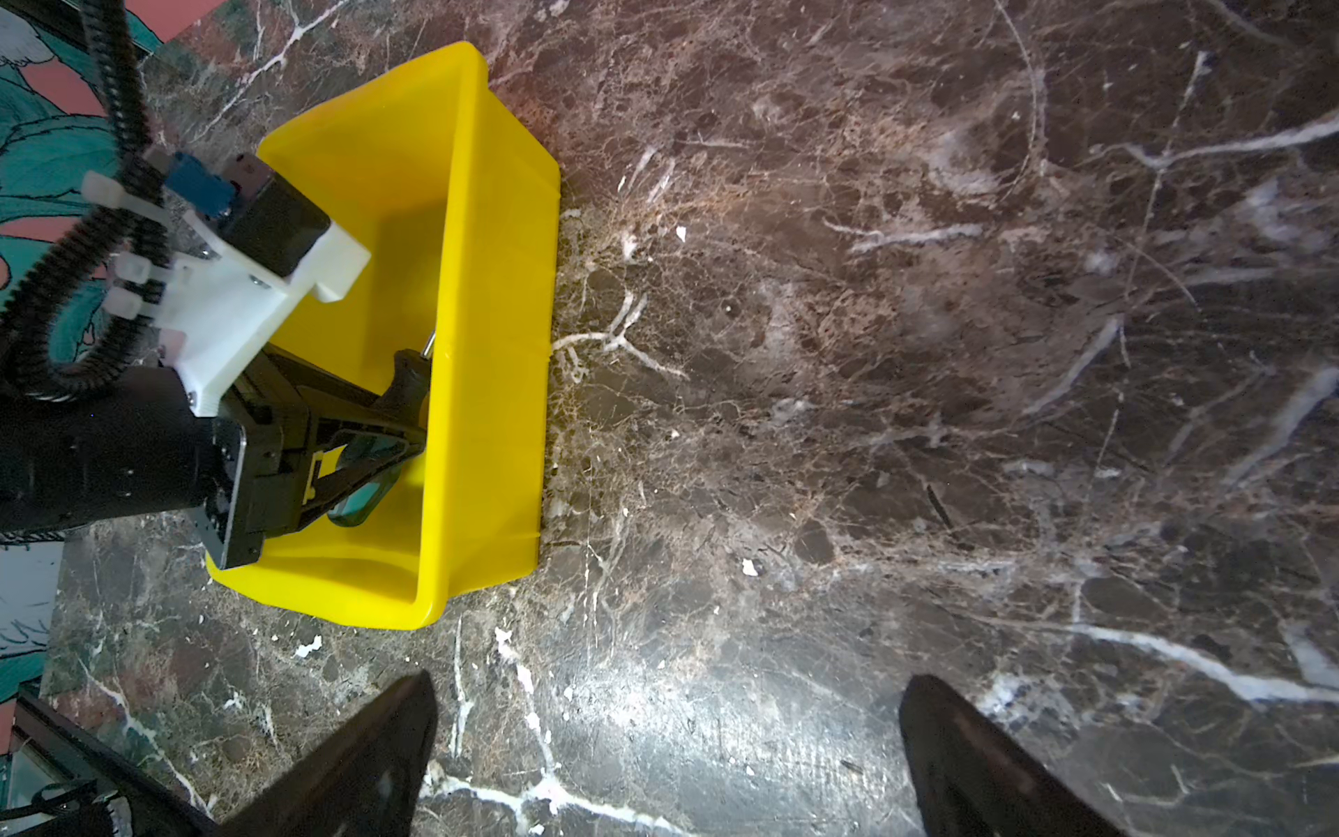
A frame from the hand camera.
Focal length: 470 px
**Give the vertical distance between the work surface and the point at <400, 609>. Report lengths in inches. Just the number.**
2.9

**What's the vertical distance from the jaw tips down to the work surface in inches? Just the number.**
4.6

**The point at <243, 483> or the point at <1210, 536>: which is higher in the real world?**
point at <243, 483>

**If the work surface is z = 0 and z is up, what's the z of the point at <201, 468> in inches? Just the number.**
4.3

